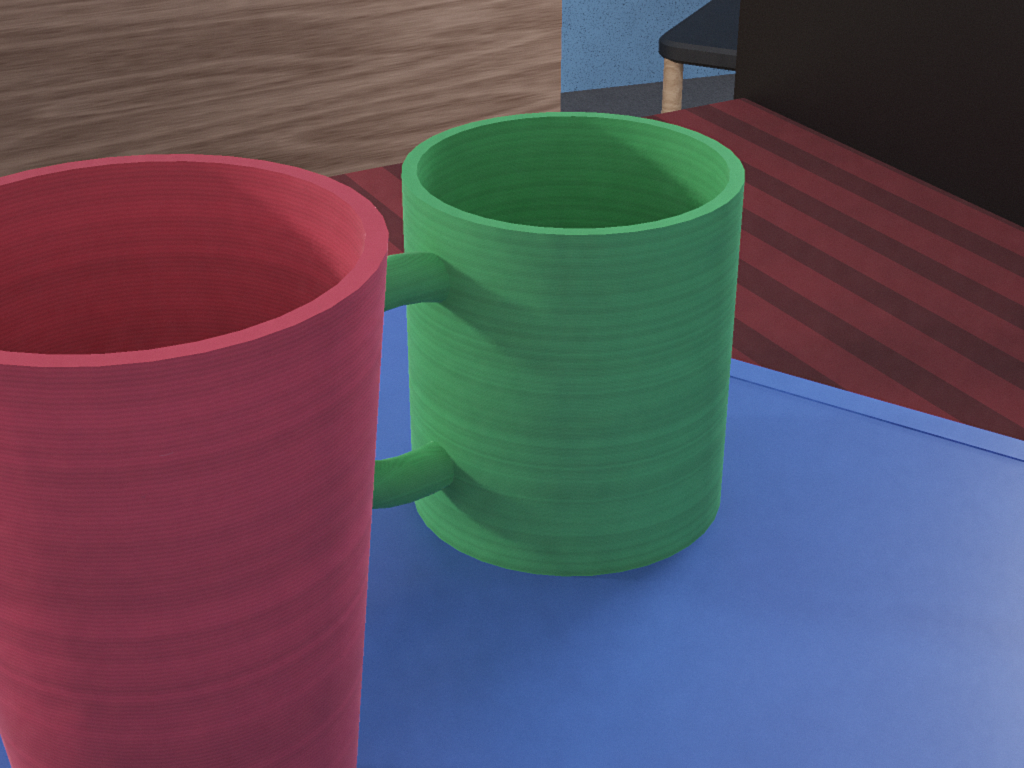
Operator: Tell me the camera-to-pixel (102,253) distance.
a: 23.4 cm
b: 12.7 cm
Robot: a
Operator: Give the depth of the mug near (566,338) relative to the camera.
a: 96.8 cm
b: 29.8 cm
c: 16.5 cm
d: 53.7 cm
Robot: b
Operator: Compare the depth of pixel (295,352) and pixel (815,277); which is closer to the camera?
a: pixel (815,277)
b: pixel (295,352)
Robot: b
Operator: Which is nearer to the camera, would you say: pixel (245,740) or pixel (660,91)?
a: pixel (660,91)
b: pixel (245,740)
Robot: b
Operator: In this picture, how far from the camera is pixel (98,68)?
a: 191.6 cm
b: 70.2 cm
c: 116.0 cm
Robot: c
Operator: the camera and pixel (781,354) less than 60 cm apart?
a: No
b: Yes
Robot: a
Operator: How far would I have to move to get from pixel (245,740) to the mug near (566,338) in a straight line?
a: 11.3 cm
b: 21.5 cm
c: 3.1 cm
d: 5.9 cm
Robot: a
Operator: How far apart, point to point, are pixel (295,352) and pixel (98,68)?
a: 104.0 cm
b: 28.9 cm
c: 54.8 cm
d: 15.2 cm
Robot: a
